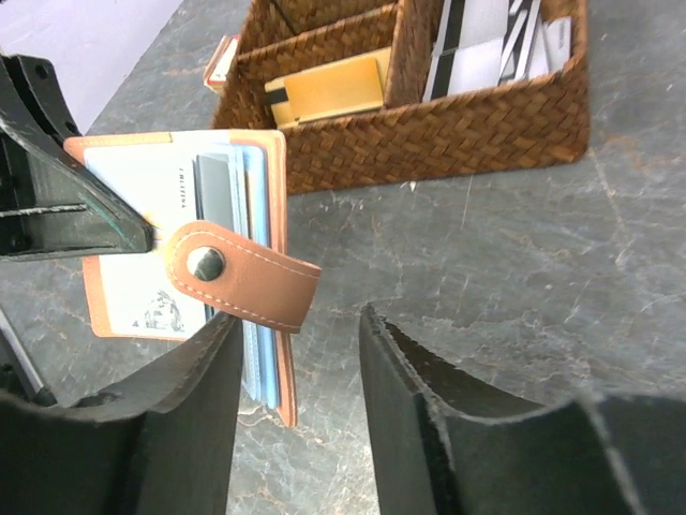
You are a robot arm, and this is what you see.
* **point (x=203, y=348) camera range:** 10 centimetres
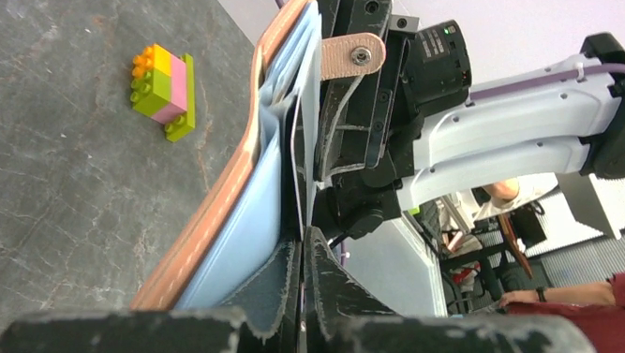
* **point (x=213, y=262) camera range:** 9 centimetres
